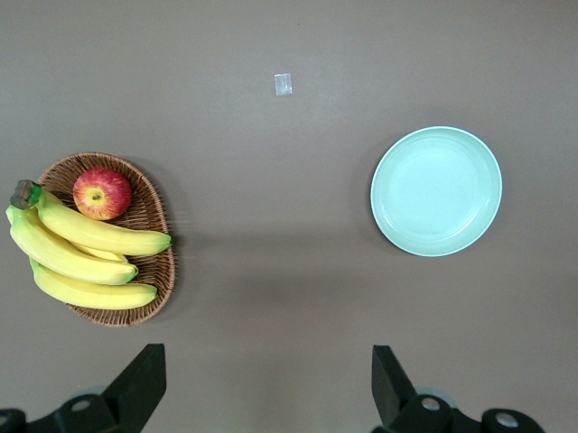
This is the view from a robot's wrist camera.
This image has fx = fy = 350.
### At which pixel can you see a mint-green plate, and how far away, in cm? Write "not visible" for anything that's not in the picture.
436,191, 53.8 cm

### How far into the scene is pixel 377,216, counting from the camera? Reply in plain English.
Maybe 53.1 cm.

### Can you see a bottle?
no

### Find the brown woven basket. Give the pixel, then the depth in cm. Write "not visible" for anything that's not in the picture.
153,226, 53.7 cm

